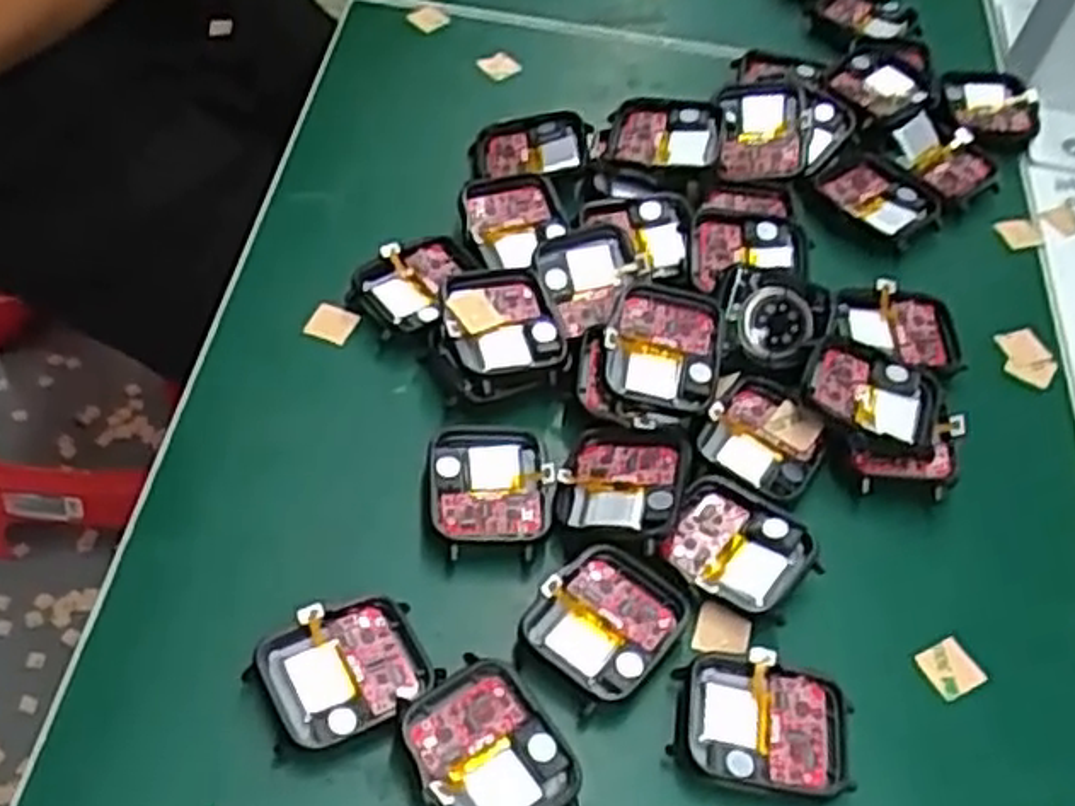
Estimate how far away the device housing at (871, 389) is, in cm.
35.2
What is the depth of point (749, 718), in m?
0.286
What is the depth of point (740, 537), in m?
0.316
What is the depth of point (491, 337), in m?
0.348
